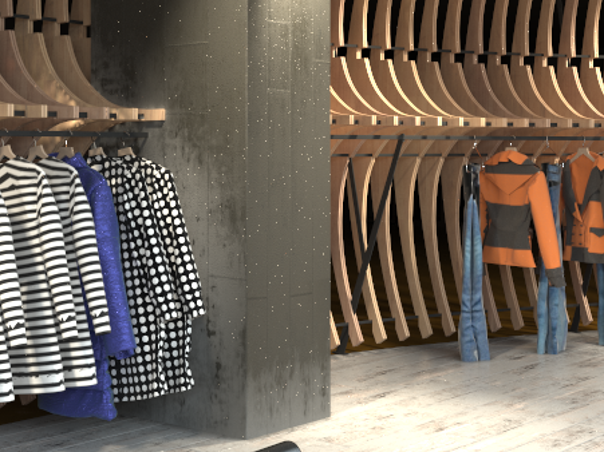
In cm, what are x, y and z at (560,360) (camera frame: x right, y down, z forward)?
(165, 85, 772)

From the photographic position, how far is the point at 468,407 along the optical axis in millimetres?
6336

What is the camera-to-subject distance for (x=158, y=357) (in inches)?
216

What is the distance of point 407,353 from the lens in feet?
26.1

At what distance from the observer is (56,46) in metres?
6.33

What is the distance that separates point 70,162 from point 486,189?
11.3ft

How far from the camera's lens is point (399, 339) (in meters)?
8.04

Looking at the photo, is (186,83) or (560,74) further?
(560,74)

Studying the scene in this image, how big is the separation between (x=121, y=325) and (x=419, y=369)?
261cm

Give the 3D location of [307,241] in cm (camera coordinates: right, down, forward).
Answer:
(3, 7, 590)

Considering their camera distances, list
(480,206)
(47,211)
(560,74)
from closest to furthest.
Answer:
(47,211) → (480,206) → (560,74)

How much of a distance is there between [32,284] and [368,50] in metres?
13.9

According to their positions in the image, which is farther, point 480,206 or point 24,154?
point 480,206

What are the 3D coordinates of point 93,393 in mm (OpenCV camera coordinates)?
(-956, 764, 5503)

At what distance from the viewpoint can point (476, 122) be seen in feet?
24.9

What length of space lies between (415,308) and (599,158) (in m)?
1.60

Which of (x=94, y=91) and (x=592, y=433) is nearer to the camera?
(x=592, y=433)

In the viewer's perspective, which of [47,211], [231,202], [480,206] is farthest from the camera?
[480,206]

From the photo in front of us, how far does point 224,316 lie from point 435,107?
113 inches

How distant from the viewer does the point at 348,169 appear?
7797mm

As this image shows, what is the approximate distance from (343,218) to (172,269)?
1610 centimetres

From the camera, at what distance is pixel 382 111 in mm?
7782

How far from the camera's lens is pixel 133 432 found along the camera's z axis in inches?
227
